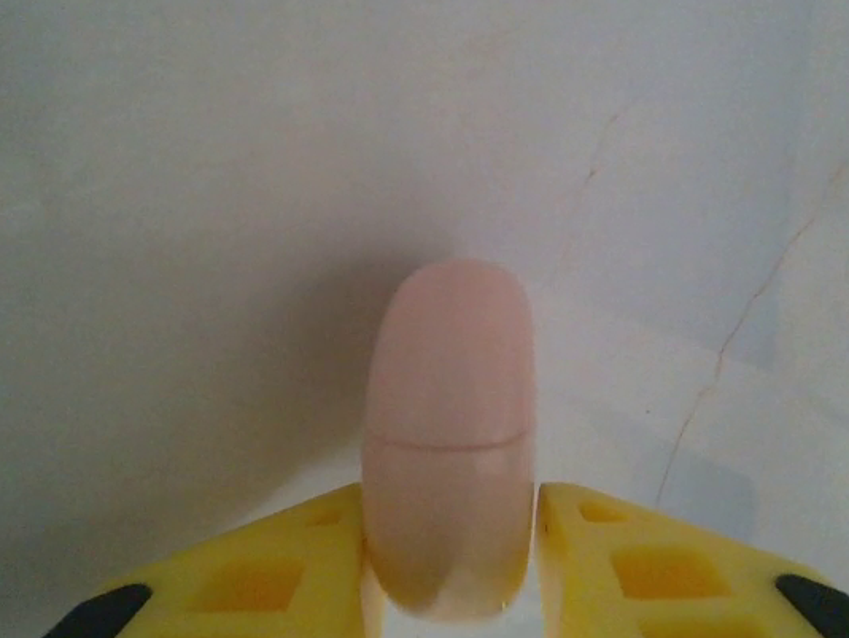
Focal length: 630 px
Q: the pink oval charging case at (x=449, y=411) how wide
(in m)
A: The pink oval charging case at (x=449, y=411): about 0.019 m.
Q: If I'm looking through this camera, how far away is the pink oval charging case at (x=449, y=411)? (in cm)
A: Depth: 6.4 cm.
